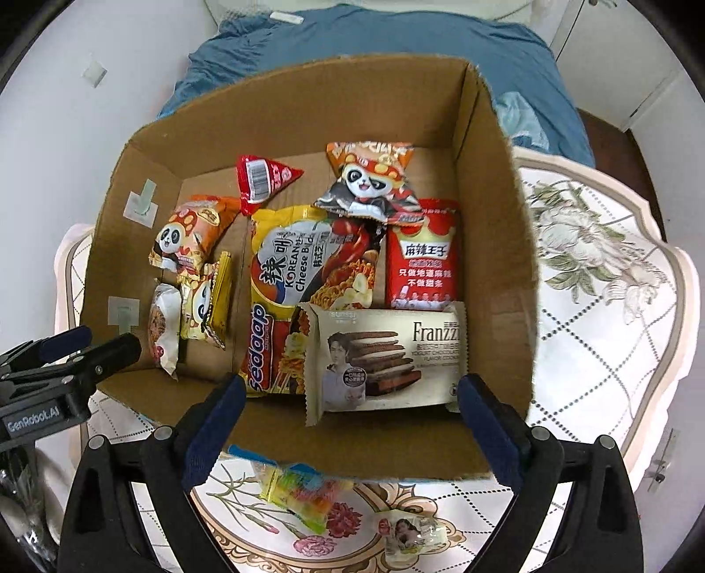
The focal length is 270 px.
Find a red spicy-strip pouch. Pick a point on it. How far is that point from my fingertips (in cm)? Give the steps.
Where the fingertips would meet: at (350, 372), depth ≈ 12.9 cm
Red spicy-strip pouch: at (422, 255), depth ≈ 21.1 cm
Forward = object depth - fingertip depth = 21.1 - 12.9 = 8.2 cm
Right of the fingertips ≈ 5.7 cm
Down from the fingertips ≈ -6.9 cm
Total distance = √(forward² + right² + down²) = √(8.2² + 5.7² + (-6.9)²) = 12.1 cm
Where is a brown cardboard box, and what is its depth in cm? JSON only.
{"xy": [432, 102], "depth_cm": 17.0}
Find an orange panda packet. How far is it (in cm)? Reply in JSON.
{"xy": [184, 243], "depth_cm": 22.3}
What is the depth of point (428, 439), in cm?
14.1
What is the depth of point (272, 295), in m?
0.208
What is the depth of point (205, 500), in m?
0.241
